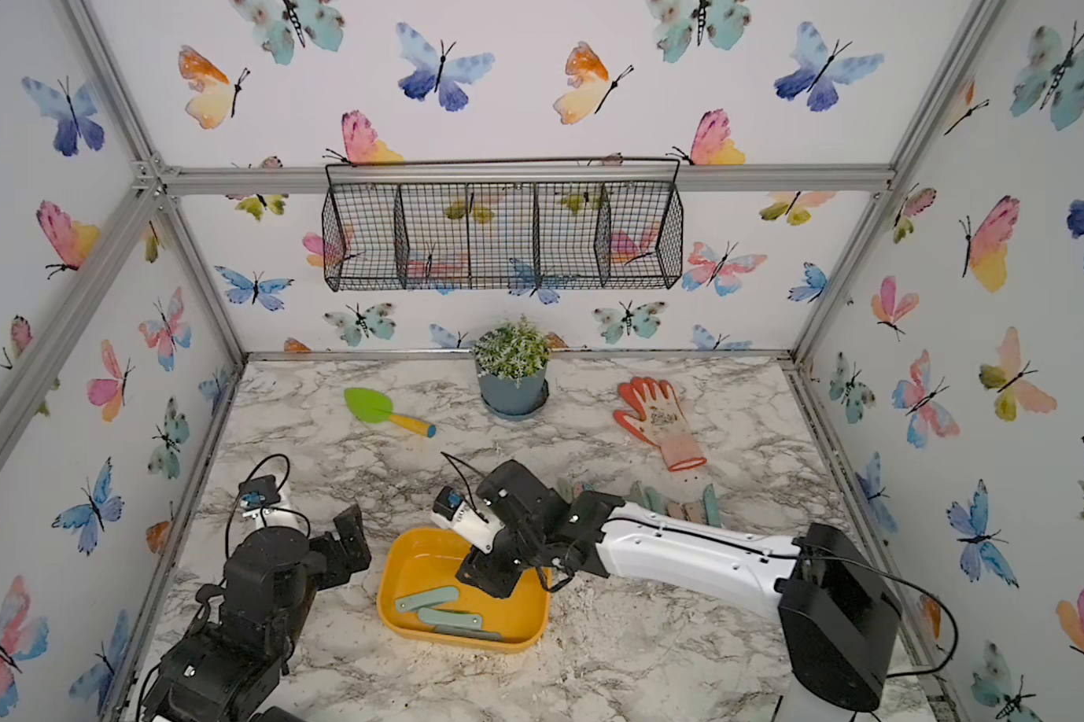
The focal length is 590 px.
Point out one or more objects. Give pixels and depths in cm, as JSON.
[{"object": "potted green plant", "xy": [514, 356], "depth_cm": 101.4}, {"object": "green toy garden trowel", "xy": [366, 403], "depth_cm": 115.8}, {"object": "red and pink glove", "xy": [665, 425], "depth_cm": 110.3}]
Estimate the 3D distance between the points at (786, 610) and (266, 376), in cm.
104.2
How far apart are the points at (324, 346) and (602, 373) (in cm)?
58.8
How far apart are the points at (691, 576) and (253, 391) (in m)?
0.932
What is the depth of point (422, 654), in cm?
85.7
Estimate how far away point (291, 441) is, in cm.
109.6
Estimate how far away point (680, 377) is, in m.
1.206
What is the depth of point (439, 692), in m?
0.823
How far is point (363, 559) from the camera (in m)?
0.665
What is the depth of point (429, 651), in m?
0.858
